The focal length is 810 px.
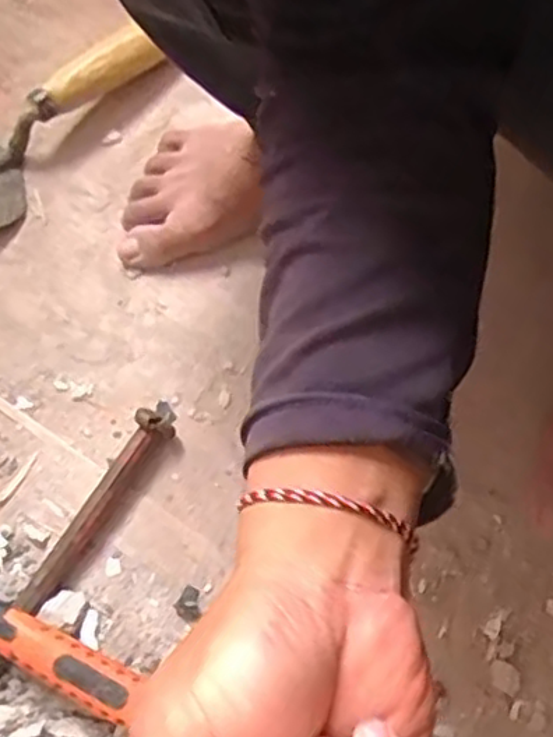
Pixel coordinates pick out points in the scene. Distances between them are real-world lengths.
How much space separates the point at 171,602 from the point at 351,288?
302 millimetres

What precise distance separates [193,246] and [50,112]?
13.8 cm

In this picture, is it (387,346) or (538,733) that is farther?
(538,733)

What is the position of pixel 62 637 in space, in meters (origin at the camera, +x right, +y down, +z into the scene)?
(-0.125, 0.157, 0.467)

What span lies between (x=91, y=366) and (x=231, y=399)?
9.8cm

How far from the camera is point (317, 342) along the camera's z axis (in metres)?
0.274

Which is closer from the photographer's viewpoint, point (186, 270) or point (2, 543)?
point (2, 543)

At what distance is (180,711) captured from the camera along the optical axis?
20.1cm

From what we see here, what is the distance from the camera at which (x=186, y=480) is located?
1.771ft

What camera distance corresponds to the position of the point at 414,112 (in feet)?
1.046

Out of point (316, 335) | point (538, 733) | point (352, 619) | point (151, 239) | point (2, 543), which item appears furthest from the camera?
point (151, 239)

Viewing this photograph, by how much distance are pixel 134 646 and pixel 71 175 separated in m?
0.346

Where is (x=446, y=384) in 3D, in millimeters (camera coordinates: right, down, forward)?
(60, 6, 281)

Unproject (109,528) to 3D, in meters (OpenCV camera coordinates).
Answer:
(-0.107, 0.104, 0.525)

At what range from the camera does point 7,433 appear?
1.828 ft

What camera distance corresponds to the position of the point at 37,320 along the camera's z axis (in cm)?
59.0

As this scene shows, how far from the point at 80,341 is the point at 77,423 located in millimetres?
58

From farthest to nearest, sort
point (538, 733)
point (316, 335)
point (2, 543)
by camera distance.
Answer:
point (2, 543)
point (538, 733)
point (316, 335)

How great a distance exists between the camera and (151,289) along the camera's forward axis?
1.952 ft

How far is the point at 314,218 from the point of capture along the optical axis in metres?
0.299

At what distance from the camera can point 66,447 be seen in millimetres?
552

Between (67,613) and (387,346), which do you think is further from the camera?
(67,613)

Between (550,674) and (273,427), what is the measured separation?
323 millimetres
